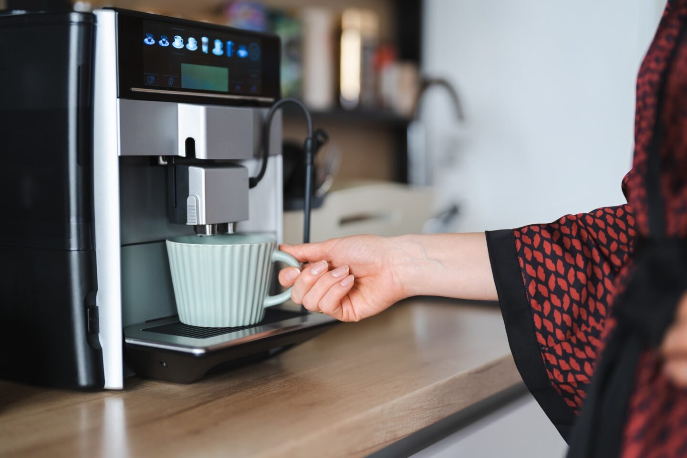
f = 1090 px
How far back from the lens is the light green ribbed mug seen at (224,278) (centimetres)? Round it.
99 cm

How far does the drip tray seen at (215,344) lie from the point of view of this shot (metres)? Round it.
0.95 m

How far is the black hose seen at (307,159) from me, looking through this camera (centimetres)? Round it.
111 cm

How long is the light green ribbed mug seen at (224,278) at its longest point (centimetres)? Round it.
12 cm

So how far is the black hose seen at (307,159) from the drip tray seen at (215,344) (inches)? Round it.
10 in

